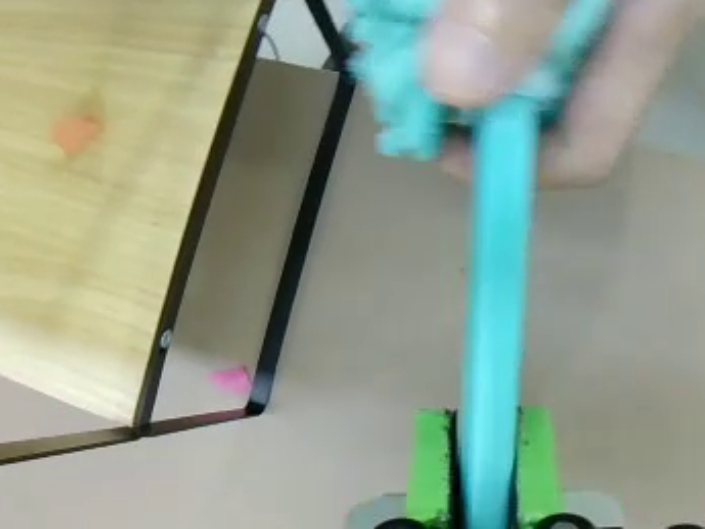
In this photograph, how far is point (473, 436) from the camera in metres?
0.13

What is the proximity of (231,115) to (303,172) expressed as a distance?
15.3cm

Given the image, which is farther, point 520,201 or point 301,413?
point 301,413

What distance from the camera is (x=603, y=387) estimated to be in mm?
393

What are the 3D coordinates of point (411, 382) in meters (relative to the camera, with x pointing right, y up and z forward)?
(0.033, -0.067, 0.411)

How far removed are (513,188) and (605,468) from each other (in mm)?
300

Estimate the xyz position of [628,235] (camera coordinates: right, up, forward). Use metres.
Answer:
(0.156, 0.016, 0.399)

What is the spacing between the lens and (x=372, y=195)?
0.42m

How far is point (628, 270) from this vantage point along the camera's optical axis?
0.40 m

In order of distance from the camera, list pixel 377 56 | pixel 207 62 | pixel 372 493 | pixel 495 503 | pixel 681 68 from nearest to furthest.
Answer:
pixel 495 503
pixel 377 56
pixel 207 62
pixel 372 493
pixel 681 68

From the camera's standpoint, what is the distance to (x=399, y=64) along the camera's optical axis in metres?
0.15

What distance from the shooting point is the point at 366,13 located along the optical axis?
0.506ft

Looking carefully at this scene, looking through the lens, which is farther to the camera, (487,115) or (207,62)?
(207,62)

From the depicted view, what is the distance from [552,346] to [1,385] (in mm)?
355

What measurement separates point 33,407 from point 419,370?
25.3 centimetres

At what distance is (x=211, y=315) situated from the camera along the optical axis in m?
0.43

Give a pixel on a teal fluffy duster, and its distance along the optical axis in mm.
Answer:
(499,260), 135 mm

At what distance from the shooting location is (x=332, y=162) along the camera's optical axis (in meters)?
0.43
